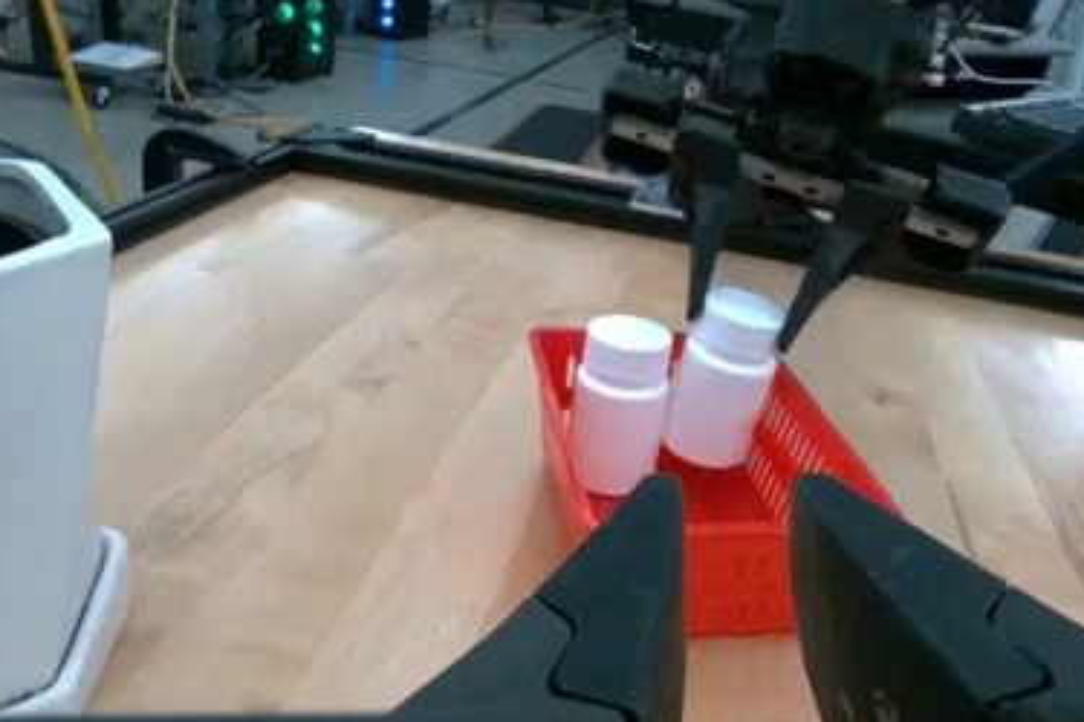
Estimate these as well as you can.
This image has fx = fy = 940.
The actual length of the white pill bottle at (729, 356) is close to 76 mm.
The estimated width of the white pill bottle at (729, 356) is 36 mm.
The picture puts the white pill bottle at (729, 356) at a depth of 377 mm.
